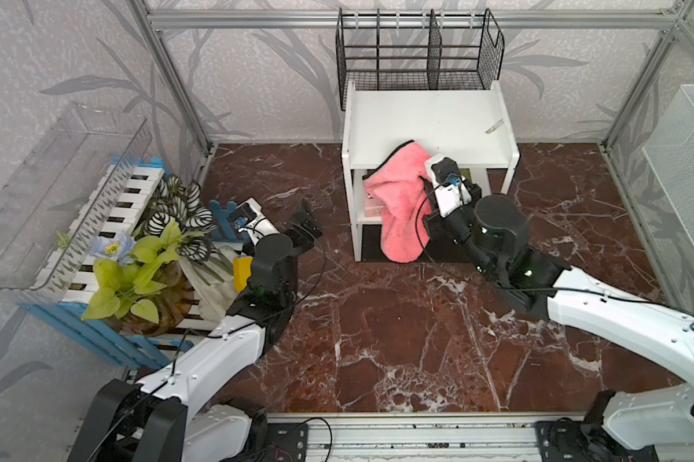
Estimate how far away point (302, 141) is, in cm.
126.1
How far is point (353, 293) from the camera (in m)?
0.944
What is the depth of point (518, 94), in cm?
116.6
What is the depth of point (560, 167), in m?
1.184
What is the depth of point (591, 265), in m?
0.991
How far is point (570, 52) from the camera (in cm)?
106.4
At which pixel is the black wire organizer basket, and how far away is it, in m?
(446, 47), 1.041 m
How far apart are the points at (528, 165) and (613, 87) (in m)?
0.300
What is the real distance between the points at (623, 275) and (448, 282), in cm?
40.2
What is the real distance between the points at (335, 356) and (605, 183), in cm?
83.0
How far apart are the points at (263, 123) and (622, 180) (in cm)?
103.7
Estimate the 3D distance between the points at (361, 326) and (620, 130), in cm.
89.8
